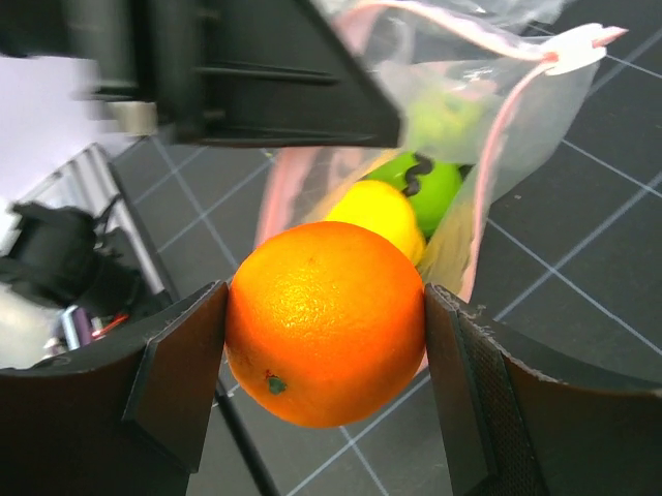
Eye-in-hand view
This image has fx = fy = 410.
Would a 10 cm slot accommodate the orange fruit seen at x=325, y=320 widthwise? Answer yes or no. Yes.
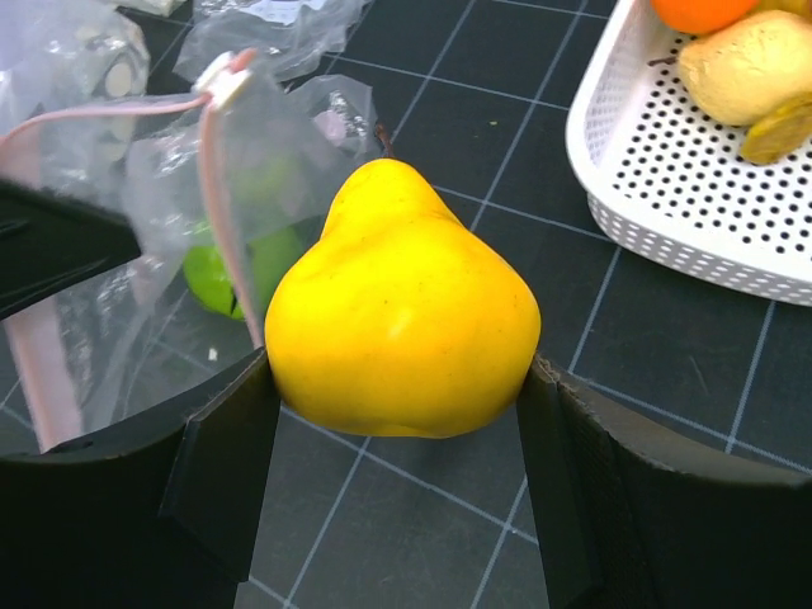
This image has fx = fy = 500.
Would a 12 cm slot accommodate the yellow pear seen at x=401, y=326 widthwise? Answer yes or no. Yes.
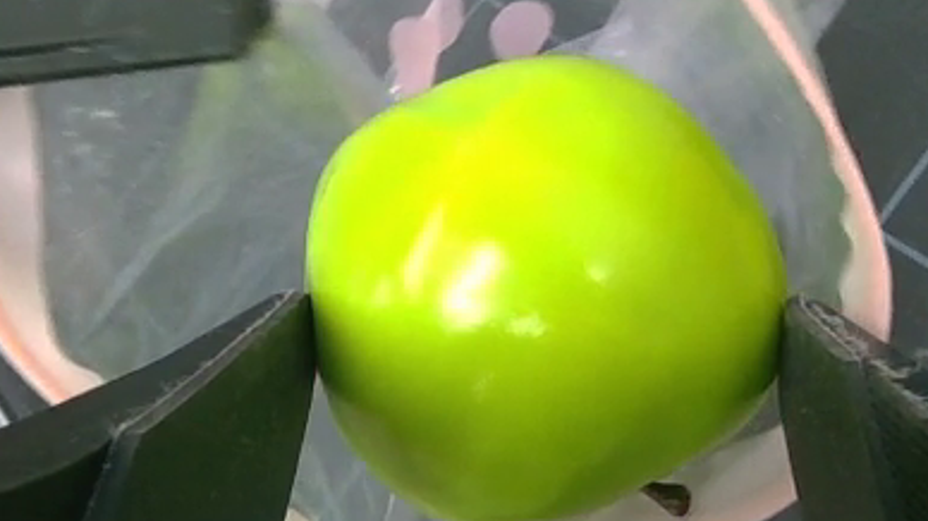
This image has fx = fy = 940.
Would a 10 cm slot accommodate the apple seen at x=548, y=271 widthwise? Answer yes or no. Yes.
